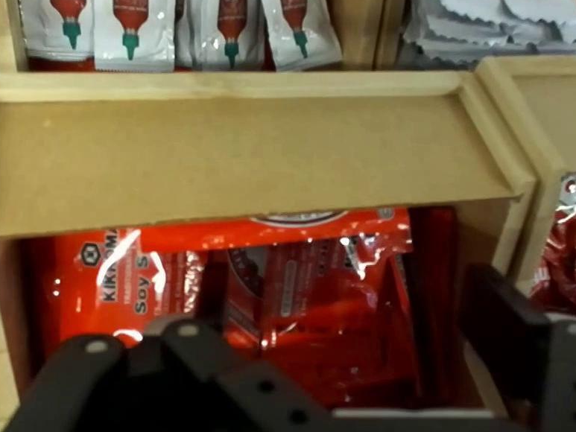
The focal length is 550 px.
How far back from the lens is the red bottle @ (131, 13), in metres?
Around 0.244 metres.
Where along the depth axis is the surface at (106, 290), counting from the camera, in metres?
The surface at (106, 290) sits about 0.163 metres away.
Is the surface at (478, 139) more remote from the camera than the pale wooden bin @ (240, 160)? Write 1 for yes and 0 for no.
1
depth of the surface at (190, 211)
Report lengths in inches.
Its depth is about 5.5 inches.
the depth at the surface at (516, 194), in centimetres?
Approximately 17.1 centimetres.
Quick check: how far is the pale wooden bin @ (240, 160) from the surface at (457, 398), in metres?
0.117 metres
